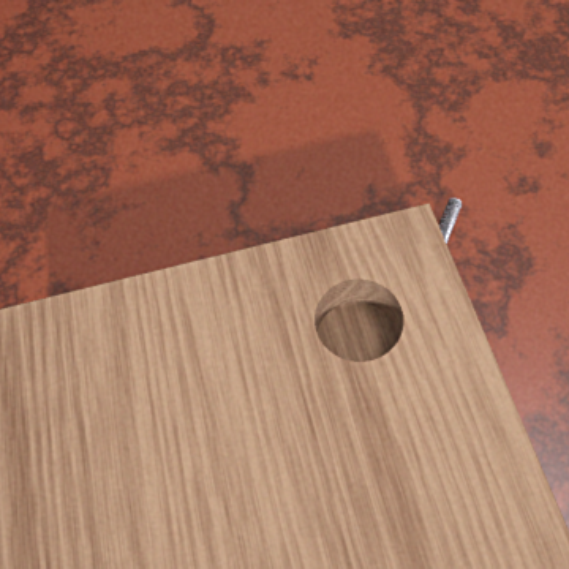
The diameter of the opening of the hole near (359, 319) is 1.4 in.
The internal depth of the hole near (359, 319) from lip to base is 0.9 in.
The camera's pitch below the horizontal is 64 degrees.
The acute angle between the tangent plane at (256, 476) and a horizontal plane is 0 degrees.
